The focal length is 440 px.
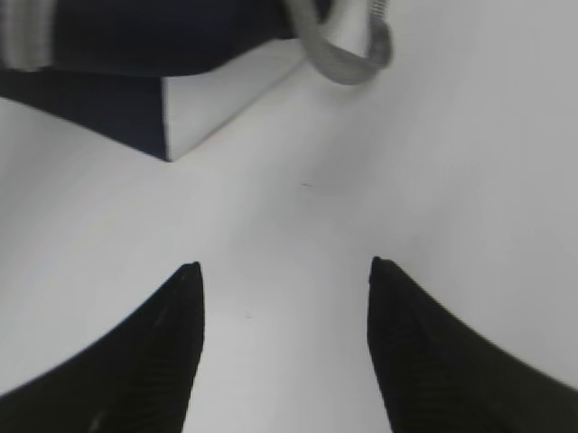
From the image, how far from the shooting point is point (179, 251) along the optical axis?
0.29 meters

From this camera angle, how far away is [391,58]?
0.33 metres

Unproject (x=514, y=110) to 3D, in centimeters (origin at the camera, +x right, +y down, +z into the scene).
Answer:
(16.8, -6.7, 33.6)

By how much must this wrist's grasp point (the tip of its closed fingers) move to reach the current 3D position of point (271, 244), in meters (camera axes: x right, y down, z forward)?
(-0.012, 0.004, 0.175)

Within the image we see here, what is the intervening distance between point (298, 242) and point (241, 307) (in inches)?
2.22

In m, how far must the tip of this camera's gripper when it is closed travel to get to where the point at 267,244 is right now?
0.17

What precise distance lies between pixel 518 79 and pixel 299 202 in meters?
0.20

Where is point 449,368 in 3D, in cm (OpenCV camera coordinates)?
(2.5, 2.7, 7.2)

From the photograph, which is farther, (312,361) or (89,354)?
(312,361)

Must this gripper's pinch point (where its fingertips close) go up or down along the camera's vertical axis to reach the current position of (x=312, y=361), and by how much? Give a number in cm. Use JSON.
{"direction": "down", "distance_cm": 7.8}

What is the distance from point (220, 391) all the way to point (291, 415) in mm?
47

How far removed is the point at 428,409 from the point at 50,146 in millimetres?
288

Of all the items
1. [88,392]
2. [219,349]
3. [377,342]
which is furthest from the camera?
[219,349]

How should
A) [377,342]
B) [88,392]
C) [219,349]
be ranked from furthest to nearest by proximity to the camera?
[219,349], [377,342], [88,392]

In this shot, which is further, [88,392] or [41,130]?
[41,130]

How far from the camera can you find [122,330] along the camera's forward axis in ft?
0.28

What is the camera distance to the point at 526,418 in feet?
0.19

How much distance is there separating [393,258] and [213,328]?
0.13 metres

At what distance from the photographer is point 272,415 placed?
27.7 centimetres

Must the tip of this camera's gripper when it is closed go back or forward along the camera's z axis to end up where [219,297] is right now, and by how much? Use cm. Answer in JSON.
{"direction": "forward", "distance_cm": 16.5}

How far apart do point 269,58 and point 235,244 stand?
135 mm

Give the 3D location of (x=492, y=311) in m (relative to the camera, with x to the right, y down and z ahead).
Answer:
(0.137, 0.076, 0.304)

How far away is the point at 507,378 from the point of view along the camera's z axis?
0.07 meters

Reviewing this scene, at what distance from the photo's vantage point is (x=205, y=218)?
294 mm

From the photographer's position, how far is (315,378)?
28.4 cm

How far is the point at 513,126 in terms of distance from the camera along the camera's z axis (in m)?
0.33

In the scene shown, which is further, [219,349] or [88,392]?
[219,349]
